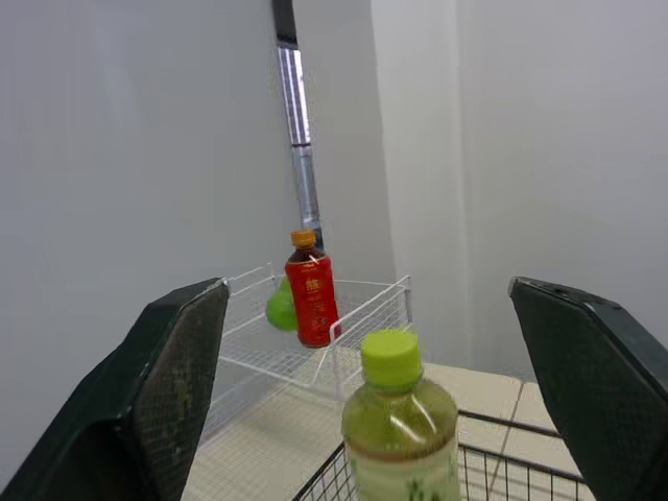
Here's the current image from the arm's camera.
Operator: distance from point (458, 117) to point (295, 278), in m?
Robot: I get 0.662 meters.
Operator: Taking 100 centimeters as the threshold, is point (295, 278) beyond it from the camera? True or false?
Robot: False.
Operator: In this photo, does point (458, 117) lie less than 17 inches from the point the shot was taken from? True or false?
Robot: False.
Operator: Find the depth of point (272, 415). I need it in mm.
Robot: 636 millimeters from the camera.
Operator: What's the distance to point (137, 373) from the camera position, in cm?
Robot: That's 6.2 centimeters.
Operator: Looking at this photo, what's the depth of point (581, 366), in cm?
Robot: 7.3 centimeters, roughly.
